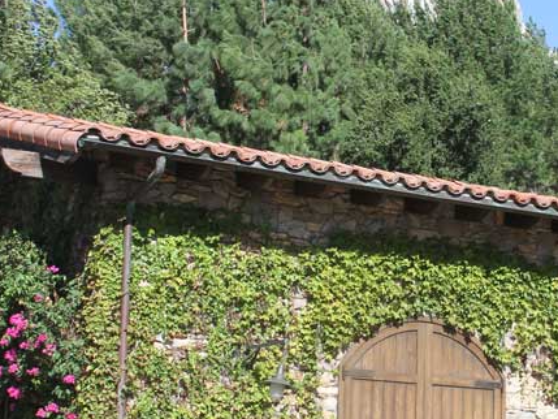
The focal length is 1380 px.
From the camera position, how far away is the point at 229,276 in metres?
12.9

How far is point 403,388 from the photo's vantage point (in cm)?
1379

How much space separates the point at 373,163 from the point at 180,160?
60.8ft

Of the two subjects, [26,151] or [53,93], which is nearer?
[26,151]

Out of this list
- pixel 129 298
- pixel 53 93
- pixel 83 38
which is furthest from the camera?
pixel 83 38

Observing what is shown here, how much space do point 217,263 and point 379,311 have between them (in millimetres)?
1816

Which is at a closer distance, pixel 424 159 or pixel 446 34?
pixel 424 159

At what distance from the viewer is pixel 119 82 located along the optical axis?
28333 mm

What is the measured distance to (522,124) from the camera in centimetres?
3432

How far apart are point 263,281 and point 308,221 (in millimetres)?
816

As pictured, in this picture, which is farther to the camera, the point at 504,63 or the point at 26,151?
the point at 504,63

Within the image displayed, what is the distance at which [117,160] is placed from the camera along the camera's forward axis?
41.5 feet

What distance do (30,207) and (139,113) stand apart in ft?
47.9

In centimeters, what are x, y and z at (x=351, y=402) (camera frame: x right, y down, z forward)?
(71, 189, 1347)

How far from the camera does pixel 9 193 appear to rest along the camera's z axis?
14.9 meters

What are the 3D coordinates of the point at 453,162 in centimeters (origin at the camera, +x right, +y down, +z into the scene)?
(402, -110, 3166)

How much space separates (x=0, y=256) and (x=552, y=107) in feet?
78.6

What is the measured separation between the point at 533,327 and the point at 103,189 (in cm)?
485

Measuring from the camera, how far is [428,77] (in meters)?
32.7

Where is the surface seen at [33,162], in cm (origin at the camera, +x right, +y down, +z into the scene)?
(-227, -44, 1299)

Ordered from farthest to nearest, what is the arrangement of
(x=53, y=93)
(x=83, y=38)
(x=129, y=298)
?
(x=83, y=38)
(x=53, y=93)
(x=129, y=298)

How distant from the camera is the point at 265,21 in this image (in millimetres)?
30699

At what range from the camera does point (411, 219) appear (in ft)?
46.0
